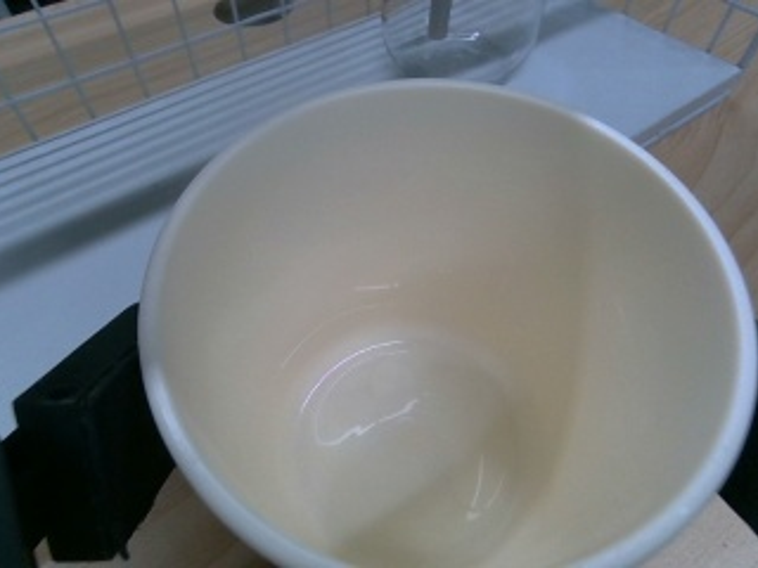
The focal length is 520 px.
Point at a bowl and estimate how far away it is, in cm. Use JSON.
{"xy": [448, 325], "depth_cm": 13.6}
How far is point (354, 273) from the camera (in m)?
0.121
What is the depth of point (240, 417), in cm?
9.4
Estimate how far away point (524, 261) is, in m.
0.109
